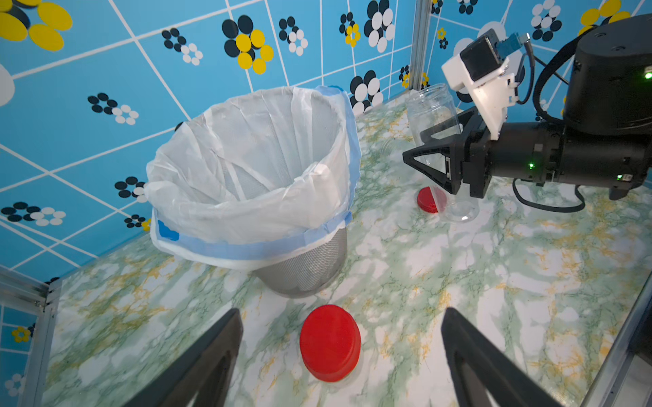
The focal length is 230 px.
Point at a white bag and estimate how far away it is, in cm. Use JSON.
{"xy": [252, 177], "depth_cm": 43.1}
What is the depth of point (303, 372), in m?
0.350
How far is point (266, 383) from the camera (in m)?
0.347
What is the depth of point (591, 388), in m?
0.304
